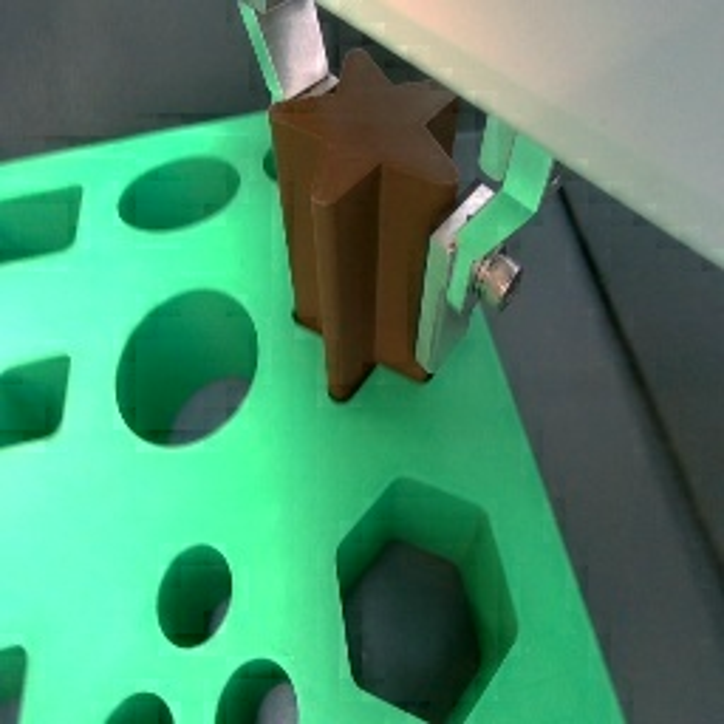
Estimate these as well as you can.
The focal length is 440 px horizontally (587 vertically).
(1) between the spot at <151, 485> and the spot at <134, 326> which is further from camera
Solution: spot at <134, 326>
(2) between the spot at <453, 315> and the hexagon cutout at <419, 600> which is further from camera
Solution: hexagon cutout at <419, 600>
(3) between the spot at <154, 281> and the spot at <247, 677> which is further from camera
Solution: spot at <154, 281>
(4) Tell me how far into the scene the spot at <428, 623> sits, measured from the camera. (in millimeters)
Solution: 154
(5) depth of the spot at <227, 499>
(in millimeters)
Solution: 139
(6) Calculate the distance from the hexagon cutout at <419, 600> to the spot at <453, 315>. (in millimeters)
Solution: 79
